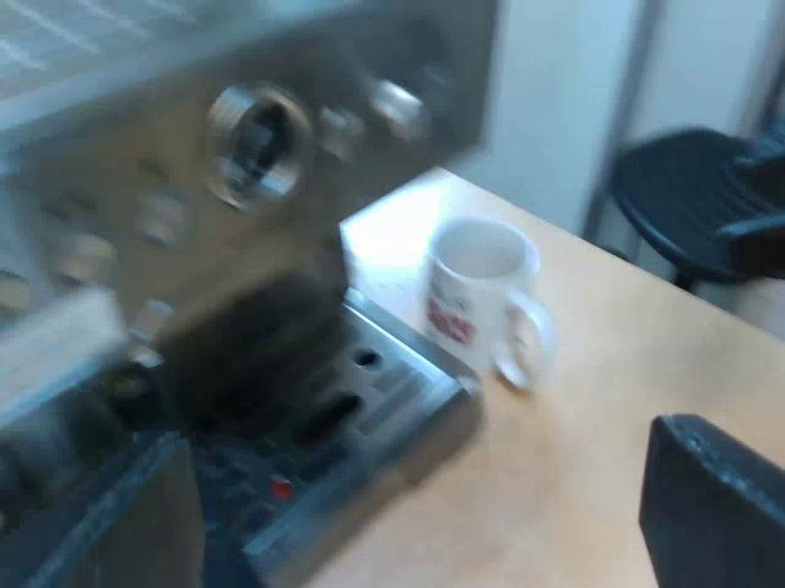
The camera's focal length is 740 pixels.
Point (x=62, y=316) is 254 millimetres above the table.
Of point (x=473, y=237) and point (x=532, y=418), point (x=473, y=237) is higher.
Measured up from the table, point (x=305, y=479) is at 54 millimetres.
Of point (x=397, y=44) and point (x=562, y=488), point (x=397, y=44) is higher.
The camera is 422 millimetres above the table.
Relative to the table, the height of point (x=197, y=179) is 281 millimetres.
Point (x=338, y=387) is 54 millimetres above the table.
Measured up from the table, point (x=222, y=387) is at 54 millimetres.
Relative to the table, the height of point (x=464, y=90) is 266 millimetres.
